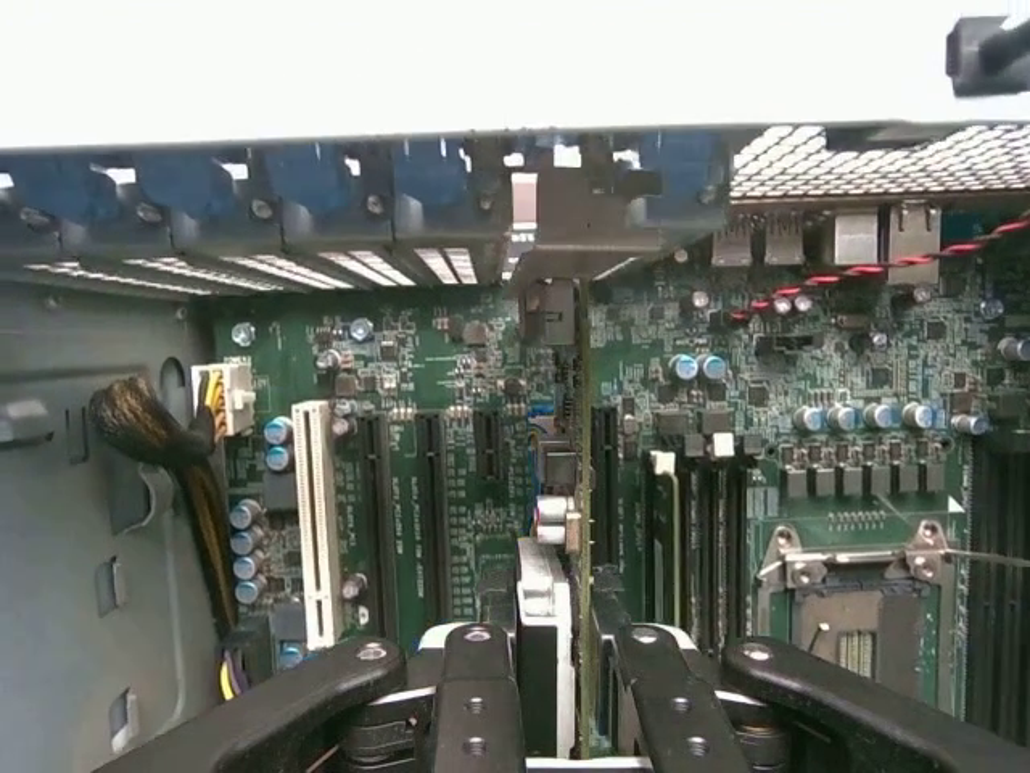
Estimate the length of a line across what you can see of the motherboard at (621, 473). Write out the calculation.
True span: about 27.5 cm
Edge pixels: (227, 464), (972, 481)
Apparent span = sqrt((972 - 227)^2 + (481 - 464)^2) = 745 px
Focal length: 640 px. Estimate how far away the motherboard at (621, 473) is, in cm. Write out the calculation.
Depth = focal length * true span / apparent span = 640 * 27.5 / 745 = 23.6 cm
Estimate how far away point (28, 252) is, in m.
0.115
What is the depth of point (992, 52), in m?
0.075
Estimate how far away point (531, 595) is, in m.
0.132
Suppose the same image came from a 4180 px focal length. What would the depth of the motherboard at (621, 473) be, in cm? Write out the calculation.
Depth = focal length * true span / apparent span = 4180 * 27.5 / 745 = 154.3 cm
